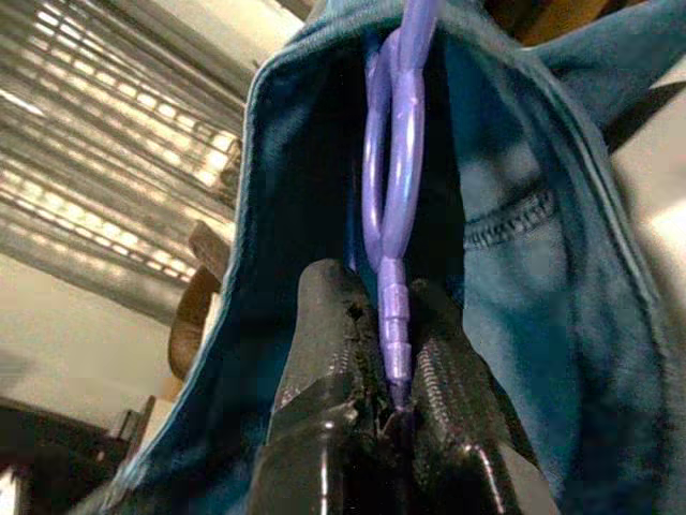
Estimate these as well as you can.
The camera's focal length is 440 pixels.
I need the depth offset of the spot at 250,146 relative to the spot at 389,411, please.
It's 7.1 cm farther away.
